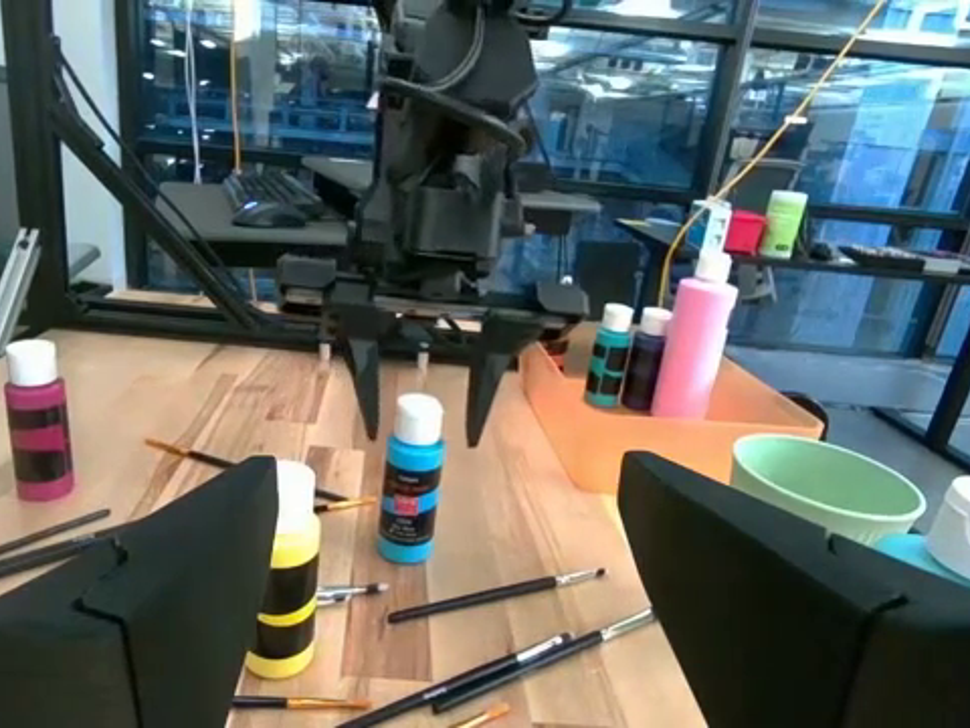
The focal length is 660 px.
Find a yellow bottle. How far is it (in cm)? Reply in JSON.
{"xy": [279, 656], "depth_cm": 29.8}
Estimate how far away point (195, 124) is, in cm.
323.5
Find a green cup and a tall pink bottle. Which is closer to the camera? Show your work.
Green cup: pixel (801, 474), depth ~ 35.1 cm
Tall pink bottle: pixel (706, 294), depth ~ 57.3 cm
Compare the depths: 35.1 < 57.3
Closer: green cup
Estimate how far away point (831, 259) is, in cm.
215.7
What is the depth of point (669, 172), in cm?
352.1
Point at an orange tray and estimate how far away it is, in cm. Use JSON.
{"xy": [595, 433], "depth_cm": 47.3}
